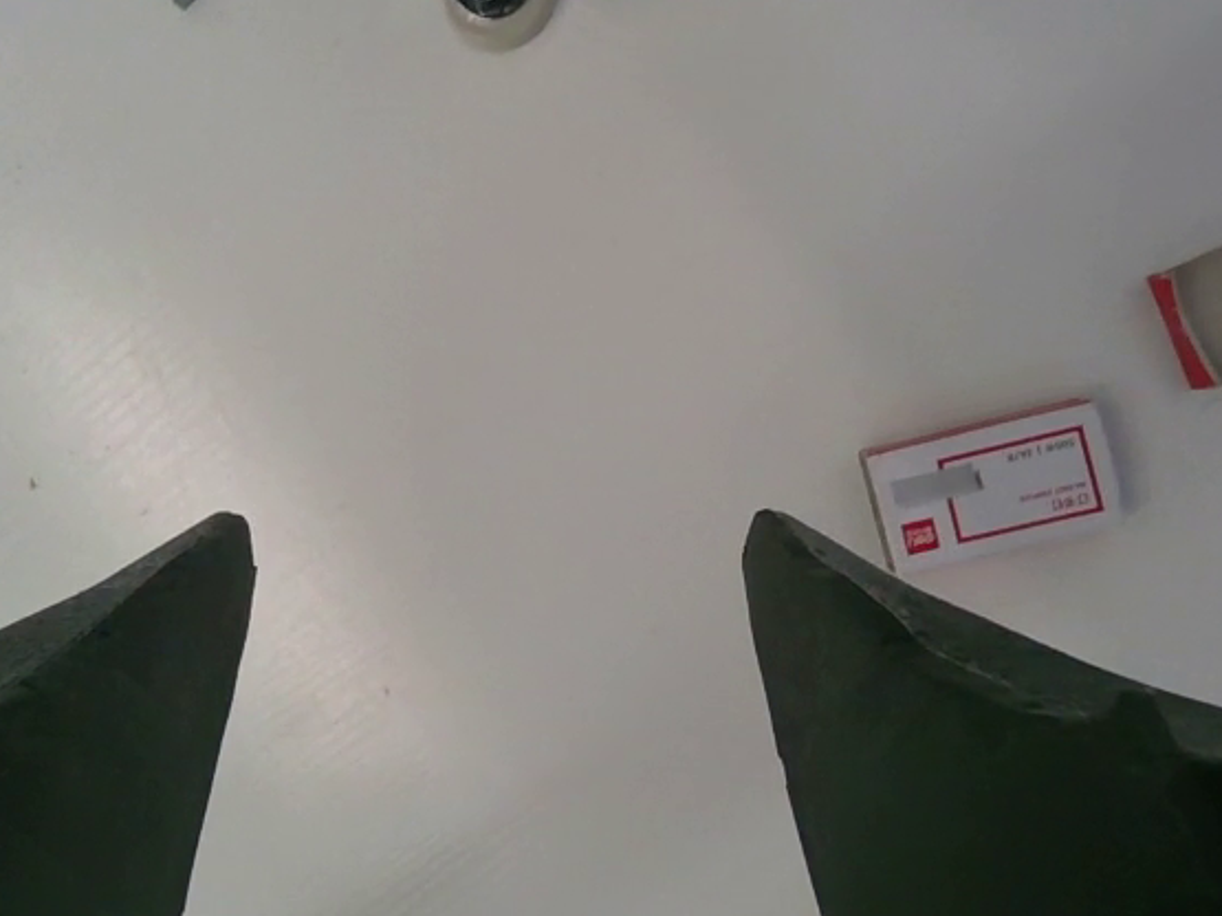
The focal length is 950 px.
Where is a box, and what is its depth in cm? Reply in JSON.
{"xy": [996, 485], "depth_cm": 28.4}
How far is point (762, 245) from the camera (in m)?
0.307
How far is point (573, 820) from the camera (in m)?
0.320
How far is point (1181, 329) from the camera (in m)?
0.281
